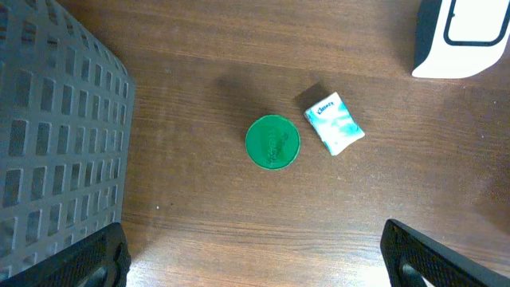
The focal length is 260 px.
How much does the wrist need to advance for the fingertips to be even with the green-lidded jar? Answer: 0.210 metres
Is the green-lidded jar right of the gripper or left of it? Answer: Right
